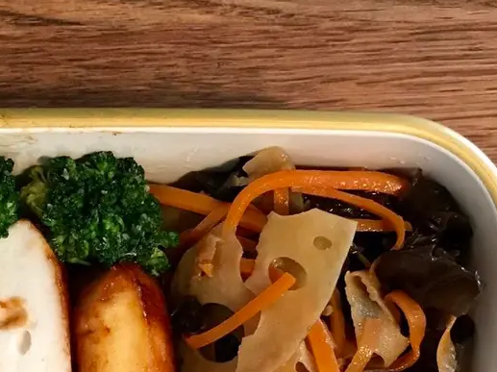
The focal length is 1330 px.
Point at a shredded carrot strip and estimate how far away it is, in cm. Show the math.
Position in the image: (325, 189)
Edges: (240, 191), (400, 191)
Size in the image = 400 - 240 = 160 px
Physical size: about 3.5 cm
Distance = focal length * physical size / size in the image = 1330 * 3.5 / 160 = 29.1 cm
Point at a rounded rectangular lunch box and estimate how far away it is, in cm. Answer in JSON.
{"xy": [165, 156], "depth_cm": 29.8}
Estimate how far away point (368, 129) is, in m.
0.28
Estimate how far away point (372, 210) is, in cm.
29.8
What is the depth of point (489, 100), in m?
0.32
